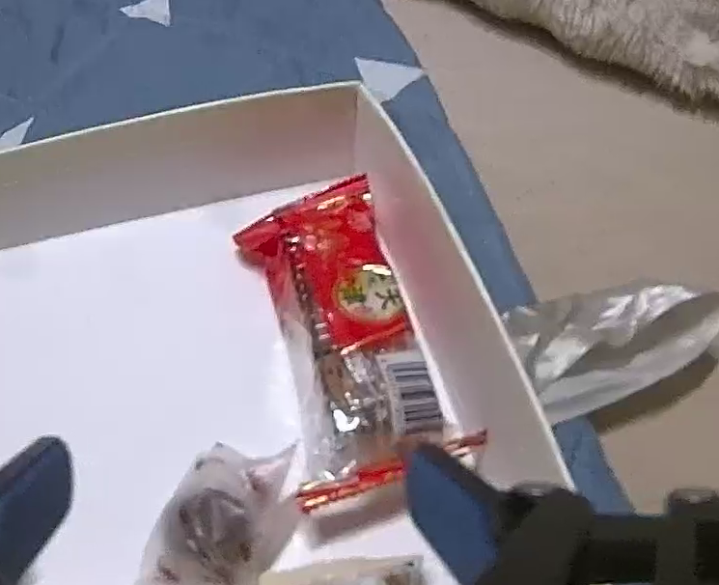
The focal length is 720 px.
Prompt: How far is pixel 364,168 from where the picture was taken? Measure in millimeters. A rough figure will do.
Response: 314 mm.

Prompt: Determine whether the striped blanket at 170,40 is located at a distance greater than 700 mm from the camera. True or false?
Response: No striped blanket visible.

